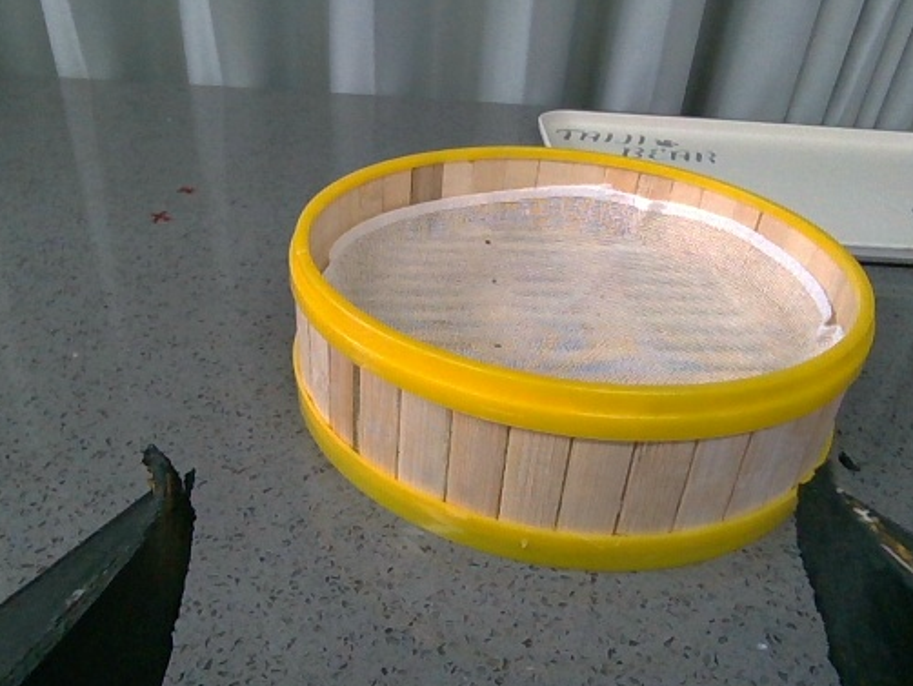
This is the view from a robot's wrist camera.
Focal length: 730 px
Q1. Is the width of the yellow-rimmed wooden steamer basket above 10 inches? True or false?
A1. False.

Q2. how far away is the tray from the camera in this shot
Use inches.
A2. 21.5 inches.

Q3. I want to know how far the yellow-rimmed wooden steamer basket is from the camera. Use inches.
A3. 8.3 inches.

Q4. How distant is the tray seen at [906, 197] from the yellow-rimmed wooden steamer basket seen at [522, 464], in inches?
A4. 19.7 inches.

